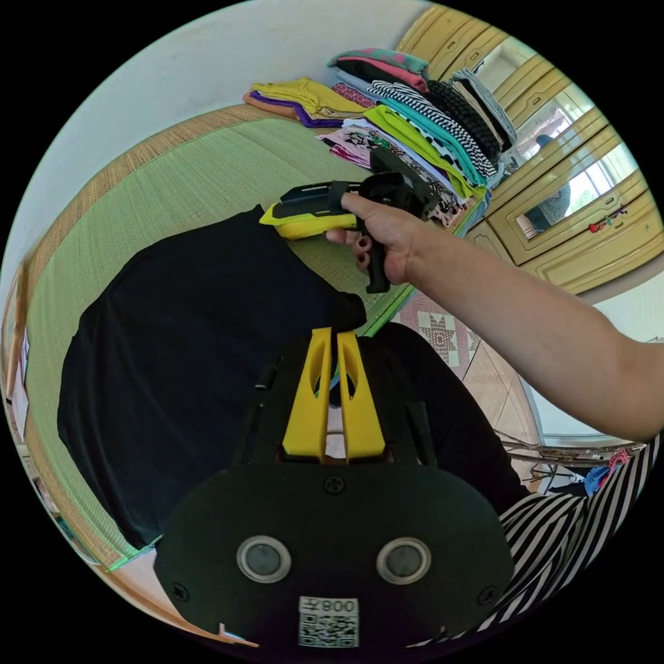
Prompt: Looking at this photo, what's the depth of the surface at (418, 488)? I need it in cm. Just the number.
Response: 4.4

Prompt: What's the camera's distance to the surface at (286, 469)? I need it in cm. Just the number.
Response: 5.1

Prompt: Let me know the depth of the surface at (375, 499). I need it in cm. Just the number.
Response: 4.3

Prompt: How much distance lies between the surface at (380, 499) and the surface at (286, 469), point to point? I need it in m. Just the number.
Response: 0.029

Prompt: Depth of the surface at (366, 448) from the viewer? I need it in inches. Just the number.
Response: 2.5

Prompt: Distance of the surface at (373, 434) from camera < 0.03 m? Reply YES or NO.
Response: NO

